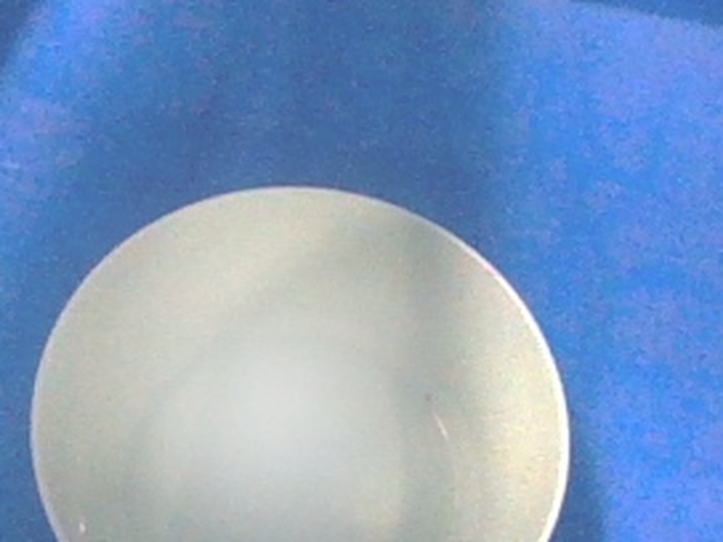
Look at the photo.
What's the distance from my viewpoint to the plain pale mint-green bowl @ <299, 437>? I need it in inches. Close to 11.1 inches.
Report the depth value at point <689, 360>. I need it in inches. Its depth is about 12.5 inches.
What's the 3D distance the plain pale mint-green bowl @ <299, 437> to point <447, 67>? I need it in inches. Estimated: 6.2 inches.
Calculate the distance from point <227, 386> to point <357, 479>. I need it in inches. Estimated: 1.7 inches.
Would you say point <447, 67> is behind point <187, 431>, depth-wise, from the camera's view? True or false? true
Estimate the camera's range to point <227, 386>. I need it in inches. Its depth is about 11.2 inches.
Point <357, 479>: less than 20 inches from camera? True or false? true
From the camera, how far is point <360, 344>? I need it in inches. 11.5 inches or so.
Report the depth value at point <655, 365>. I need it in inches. Depth: 12.4 inches.
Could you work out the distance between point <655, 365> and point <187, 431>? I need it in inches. Looks like 5.3 inches.
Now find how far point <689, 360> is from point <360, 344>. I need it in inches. approx 3.9 inches
